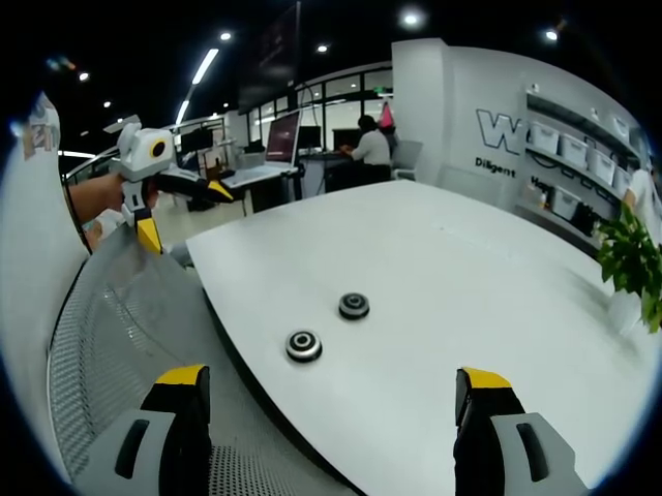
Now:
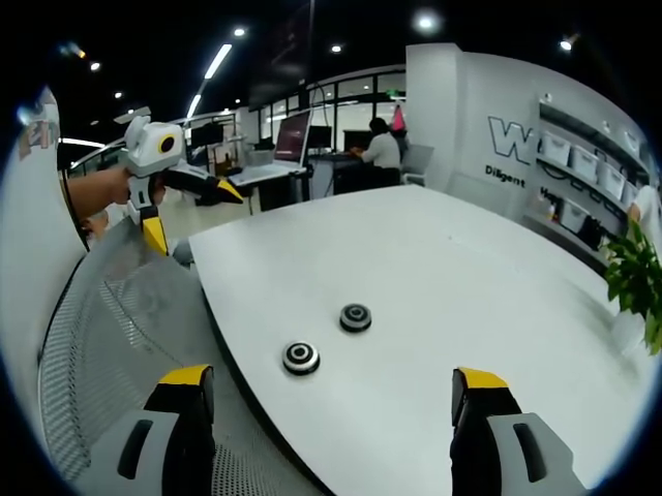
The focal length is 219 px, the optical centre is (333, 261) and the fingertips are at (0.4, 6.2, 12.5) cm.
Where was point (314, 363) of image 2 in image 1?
[317, 350]
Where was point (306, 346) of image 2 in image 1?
[308, 334]
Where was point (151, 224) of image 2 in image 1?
[145, 225]
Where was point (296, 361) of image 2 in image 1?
[299, 348]
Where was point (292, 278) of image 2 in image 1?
[289, 273]
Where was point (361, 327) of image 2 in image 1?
[360, 314]
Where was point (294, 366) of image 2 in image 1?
[297, 354]
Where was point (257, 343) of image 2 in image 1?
[259, 334]
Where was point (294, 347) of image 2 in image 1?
[296, 336]
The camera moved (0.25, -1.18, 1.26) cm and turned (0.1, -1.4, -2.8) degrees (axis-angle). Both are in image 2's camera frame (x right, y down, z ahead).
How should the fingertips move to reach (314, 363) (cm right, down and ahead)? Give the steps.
In image 1: (317, 350)
Lens distortion: too large to triangulate
Depth by eye ≈ 22.6 cm
Right of the camera ≈ -2.1 cm
Down from the camera ≈ 11.4 cm
Offset = (right, down, depth) − fingertips = (-2.1, 11.4, 22.6) − (0.4, 6.2, 12.5) = (-2.5, 5.2, 10.1) cm
Would the fingertips close on that exact spot? no
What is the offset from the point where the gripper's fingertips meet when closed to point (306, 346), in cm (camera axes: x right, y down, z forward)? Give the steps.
In image 1: (308, 334)
Lens distortion: too large to triangulate
Depth by eye ≈ 24.1 cm
Right of the camera ≈ -3.2 cm
Down from the camera ≈ 10.0 cm
Offset = (right, down, depth) − fingertips = (-3.2, 10.0, 24.1) − (0.4, 6.2, 12.5) = (-3.6, 3.8, 11.6) cm
Would the fingertips close on that exact spot? no
